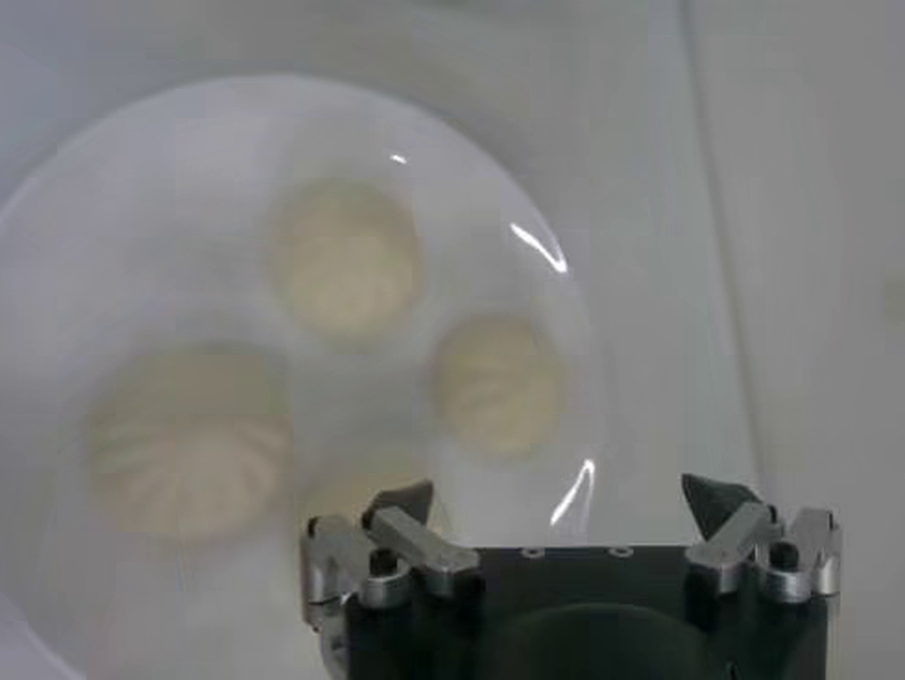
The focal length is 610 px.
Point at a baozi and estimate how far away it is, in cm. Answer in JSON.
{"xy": [344, 250], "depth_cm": 32.7}
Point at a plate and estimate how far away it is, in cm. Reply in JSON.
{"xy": [48, 241], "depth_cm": 23.9}
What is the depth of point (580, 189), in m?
0.44
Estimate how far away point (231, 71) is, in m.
0.31
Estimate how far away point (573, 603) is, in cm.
14.4
